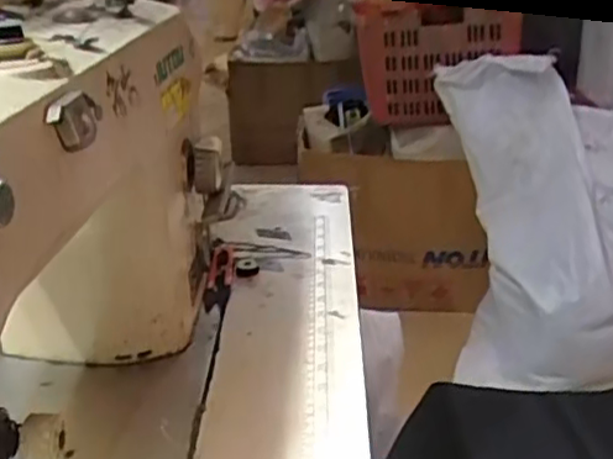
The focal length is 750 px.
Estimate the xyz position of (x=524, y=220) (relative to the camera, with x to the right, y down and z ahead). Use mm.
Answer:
(438, -19, 1483)

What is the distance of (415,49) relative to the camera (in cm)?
150.0

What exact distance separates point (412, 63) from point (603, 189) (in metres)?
0.47

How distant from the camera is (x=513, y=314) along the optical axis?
1.53 metres

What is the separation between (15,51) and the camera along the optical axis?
38.1cm

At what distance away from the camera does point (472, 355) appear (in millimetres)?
1613

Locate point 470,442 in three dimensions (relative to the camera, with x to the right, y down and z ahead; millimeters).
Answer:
(195, 253, 881)

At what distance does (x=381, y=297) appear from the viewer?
170.0cm

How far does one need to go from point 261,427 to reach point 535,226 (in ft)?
3.65

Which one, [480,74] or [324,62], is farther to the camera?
[324,62]

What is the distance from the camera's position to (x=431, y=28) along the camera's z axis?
147.9 cm

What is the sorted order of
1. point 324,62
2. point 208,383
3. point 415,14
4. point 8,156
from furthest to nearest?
point 324,62 > point 415,14 > point 208,383 > point 8,156

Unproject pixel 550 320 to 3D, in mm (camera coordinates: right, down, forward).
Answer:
(475, 177, 1437)

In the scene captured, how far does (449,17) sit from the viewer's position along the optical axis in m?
1.49

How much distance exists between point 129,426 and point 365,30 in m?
1.22

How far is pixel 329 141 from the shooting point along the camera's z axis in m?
1.66

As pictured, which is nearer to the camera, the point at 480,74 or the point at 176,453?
the point at 176,453

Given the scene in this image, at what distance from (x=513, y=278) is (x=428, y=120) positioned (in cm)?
37.7

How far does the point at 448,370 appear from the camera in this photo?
169.3 cm

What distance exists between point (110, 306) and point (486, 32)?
1.21 m

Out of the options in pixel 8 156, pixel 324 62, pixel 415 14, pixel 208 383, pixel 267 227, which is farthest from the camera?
pixel 324 62

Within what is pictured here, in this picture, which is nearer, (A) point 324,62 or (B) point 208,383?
(B) point 208,383

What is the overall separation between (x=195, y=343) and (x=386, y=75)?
3.502 feet
